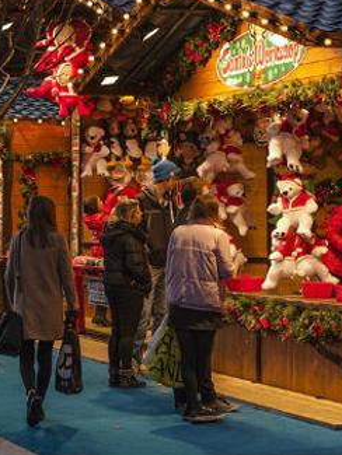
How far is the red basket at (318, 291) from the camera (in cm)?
1219.5
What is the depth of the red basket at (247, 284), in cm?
1358.6
